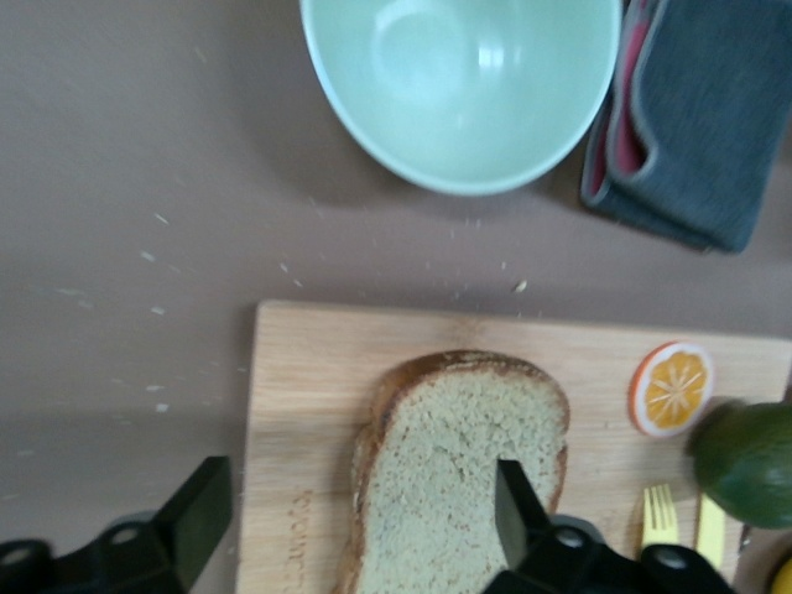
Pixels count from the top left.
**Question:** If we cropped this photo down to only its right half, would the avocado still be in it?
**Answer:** yes

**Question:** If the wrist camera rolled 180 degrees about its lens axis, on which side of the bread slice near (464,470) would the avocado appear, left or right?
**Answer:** left

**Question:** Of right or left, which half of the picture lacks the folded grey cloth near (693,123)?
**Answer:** left

